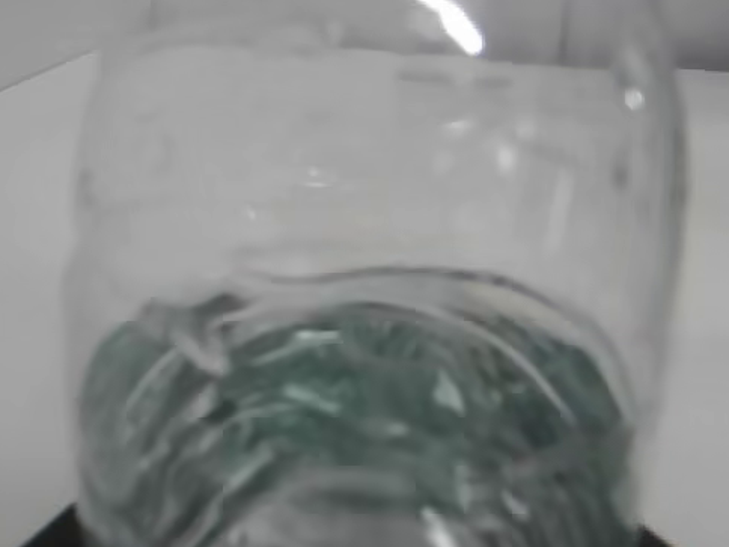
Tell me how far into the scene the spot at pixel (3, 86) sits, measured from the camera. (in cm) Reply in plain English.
Approximately 52 centimeters.
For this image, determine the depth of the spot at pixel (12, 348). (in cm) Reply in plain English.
The spot at pixel (12, 348) sits about 25 centimeters away.
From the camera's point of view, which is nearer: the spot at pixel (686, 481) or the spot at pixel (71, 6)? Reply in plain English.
The spot at pixel (686, 481) is closer to the camera.
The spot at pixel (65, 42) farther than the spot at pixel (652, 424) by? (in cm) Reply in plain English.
by 33 centimeters
